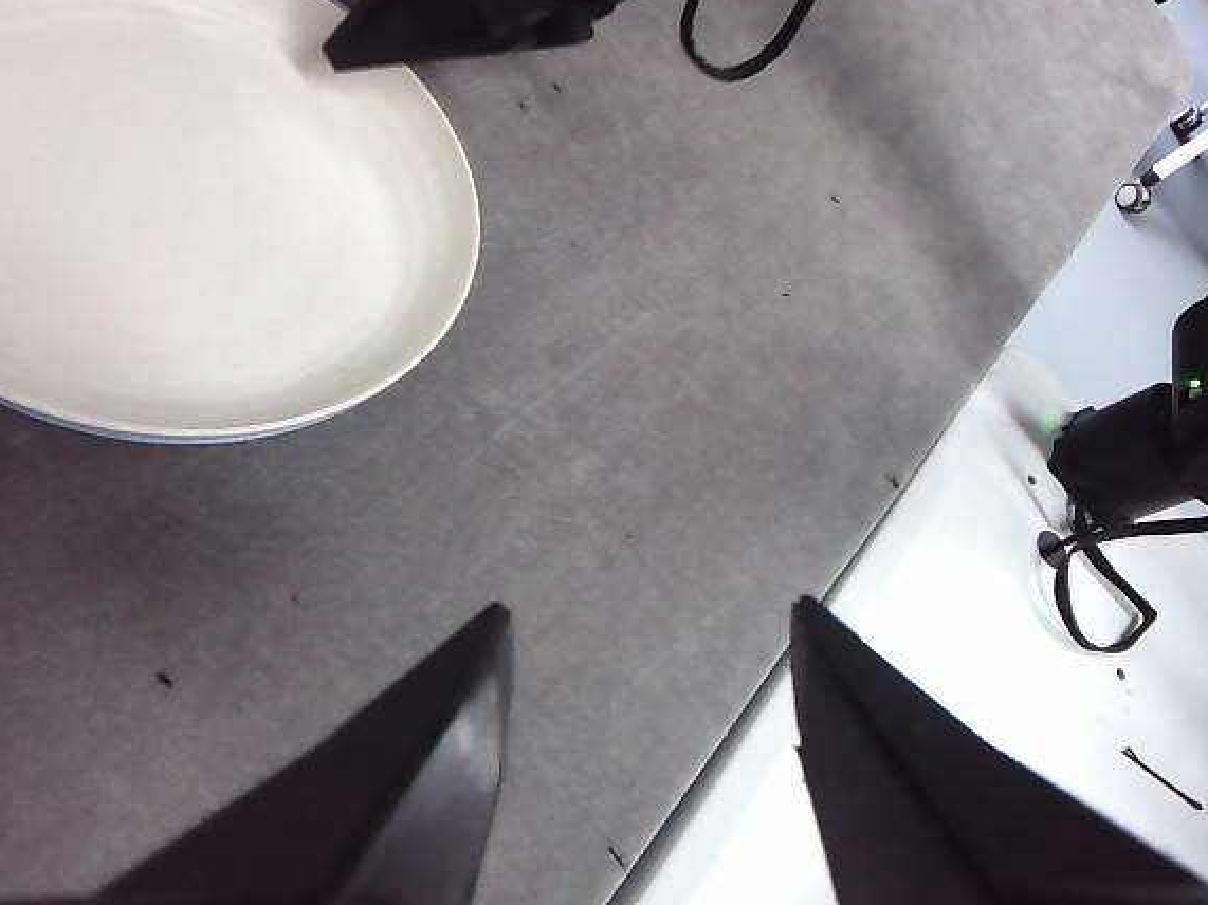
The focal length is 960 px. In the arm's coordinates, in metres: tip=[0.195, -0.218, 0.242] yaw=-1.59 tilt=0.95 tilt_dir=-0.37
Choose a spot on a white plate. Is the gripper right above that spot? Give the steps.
White plate: at (223, 233)
Spot straight below the gripper: (347, 814)
Error right in the picture ≈ -0.073 m
Error up in the picture ≈ 0.176 m
Picture right, in the arm's axes = (cos(yaw), sin(yaw)) = (cos(-1.59), sin(-1.59)) = (-0.019, -1.000)
Picture up, in the arm's axes = (-sin(yaw), cos(yaw)) = (1.000, -0.019)
Move = error right · picture right + error up · picture up = -0.073 · (-0.019, -1.000) + 0.176 · (1.000, -0.019) = (0.177, 0.070) m
Target = tip + move = (0.195, -0.218) + (0.177, 0.070) = (0.372, -0.148) m
Length of the move = √(0.177² + 0.070²) = 0.190 m
Lined up (within 0.02 m)? 0.190 ≥ 0.02, so no
